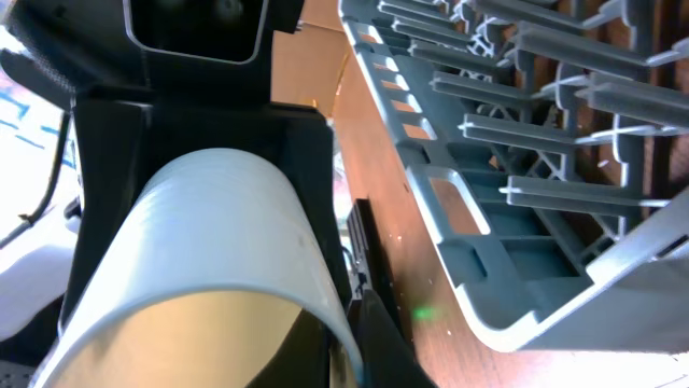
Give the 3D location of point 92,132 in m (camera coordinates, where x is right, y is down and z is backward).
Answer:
(-0.081, -0.020, -0.113)

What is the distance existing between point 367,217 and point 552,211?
13.32 inches

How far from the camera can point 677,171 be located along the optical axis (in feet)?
0.566

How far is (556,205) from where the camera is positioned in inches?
6.70

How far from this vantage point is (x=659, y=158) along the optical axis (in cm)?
17.9

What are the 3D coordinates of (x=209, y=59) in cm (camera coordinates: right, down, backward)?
(-5.0, -5.0, -13.1)

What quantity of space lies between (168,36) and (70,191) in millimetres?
178

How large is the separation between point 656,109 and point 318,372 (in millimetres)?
155

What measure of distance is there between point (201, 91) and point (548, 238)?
0.212 meters

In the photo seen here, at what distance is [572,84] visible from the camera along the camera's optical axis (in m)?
0.216

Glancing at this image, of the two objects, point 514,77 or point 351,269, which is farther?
point 351,269

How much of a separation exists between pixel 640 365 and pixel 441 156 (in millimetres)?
166

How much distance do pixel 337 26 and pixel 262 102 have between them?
2.154ft

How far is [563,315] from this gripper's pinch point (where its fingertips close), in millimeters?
87

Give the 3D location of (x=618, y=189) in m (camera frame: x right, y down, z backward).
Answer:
(0.145, -0.002, -0.181)

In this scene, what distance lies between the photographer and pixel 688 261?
11.8 cm

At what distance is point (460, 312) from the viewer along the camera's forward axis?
325 mm

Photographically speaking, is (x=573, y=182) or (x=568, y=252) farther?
(x=568, y=252)

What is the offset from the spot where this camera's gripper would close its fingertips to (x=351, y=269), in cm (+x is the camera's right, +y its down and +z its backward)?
(1.6, 8.5, -44.9)

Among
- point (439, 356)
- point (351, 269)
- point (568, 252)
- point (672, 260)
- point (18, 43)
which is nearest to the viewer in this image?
point (672, 260)

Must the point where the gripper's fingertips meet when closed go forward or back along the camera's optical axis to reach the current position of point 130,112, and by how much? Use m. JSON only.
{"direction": "forward", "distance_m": 0.025}

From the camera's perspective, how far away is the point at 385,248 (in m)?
0.493

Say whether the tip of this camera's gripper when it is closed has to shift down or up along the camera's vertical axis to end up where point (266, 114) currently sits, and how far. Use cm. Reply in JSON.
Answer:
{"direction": "up", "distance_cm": 6.6}

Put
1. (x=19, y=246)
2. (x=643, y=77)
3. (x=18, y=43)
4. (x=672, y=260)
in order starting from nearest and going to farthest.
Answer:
(x=672, y=260), (x=18, y=43), (x=643, y=77), (x=19, y=246)

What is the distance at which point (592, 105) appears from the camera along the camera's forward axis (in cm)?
12.9

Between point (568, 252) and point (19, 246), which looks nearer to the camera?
point (568, 252)

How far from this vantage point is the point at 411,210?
0.432 meters
